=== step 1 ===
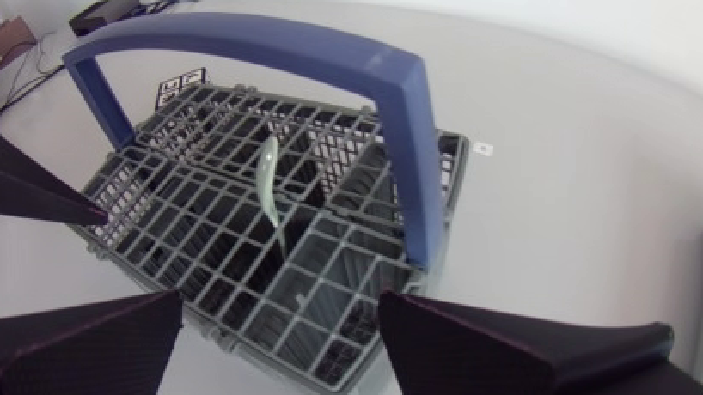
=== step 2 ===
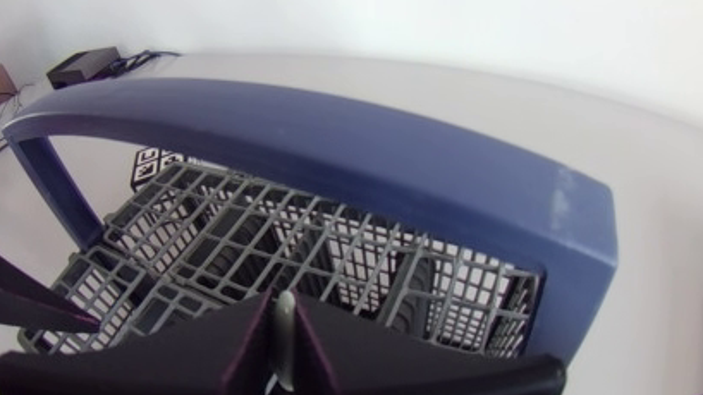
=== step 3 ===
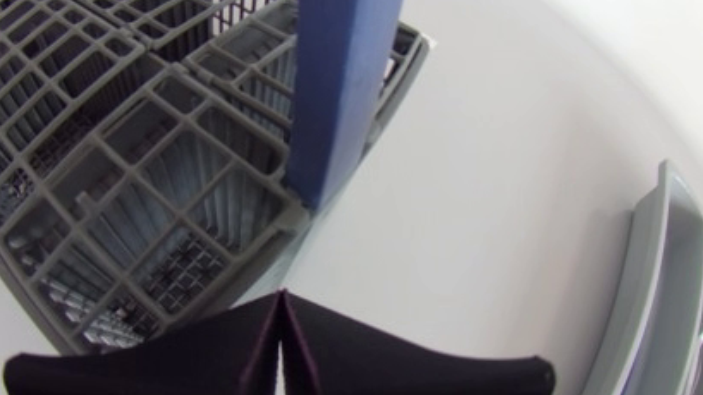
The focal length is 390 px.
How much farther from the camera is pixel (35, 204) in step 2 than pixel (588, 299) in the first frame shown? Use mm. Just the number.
173
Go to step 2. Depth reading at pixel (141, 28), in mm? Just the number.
754
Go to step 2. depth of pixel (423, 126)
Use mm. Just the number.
60
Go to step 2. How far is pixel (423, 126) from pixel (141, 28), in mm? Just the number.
932
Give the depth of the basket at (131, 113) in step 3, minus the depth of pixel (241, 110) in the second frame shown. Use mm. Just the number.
30
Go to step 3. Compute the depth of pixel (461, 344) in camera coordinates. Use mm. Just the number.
216
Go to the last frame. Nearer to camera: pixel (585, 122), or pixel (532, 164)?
pixel (532, 164)
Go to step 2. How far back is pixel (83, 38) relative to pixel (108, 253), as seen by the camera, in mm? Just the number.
709
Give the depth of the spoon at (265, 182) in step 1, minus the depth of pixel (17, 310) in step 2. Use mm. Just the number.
61
